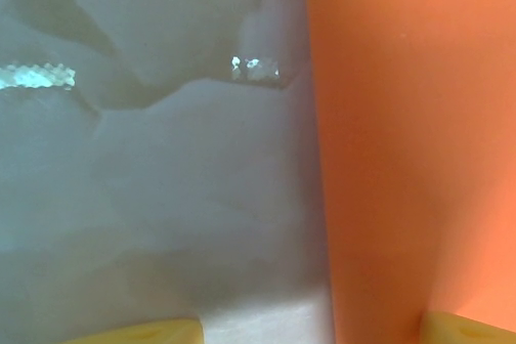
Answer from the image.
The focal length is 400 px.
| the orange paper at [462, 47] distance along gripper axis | 1.7 centimetres |
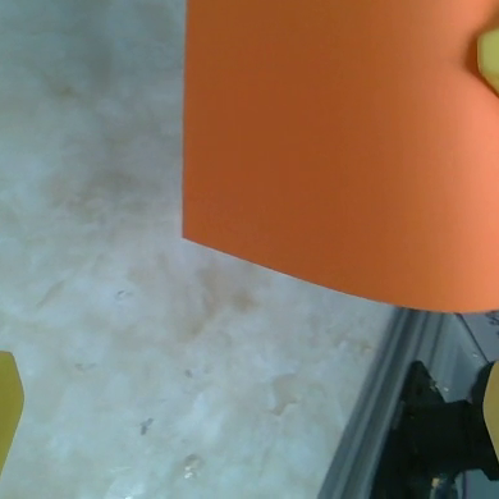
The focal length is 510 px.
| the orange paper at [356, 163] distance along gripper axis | 10.7 centimetres |
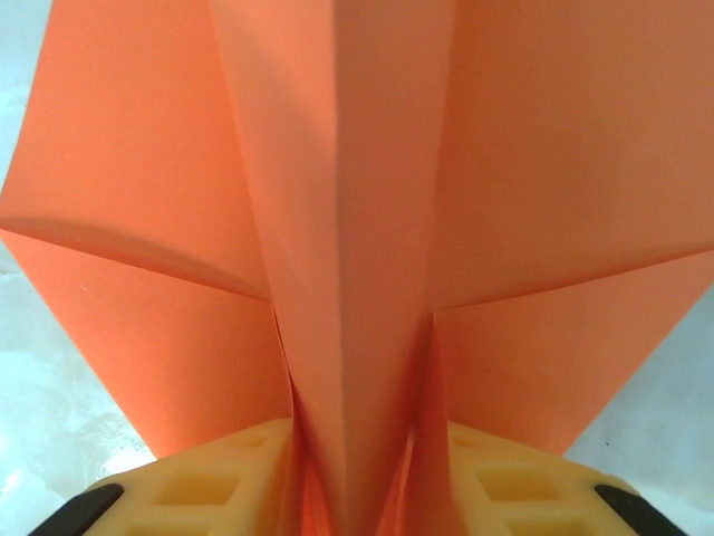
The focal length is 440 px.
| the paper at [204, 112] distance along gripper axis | 1.5 centimetres |
